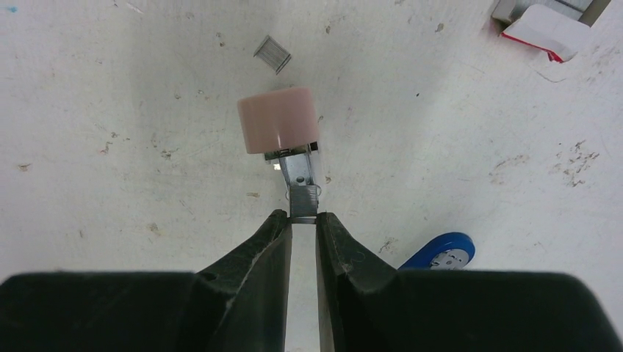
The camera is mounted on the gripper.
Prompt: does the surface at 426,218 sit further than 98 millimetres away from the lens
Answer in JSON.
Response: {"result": true}

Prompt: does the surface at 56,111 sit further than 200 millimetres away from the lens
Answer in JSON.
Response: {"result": false}

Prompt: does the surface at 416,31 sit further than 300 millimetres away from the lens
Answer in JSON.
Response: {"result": false}

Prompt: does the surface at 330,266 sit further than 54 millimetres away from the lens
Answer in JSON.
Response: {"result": true}

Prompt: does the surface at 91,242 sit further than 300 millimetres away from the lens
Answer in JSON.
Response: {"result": false}

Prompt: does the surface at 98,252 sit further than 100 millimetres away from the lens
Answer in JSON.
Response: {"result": true}

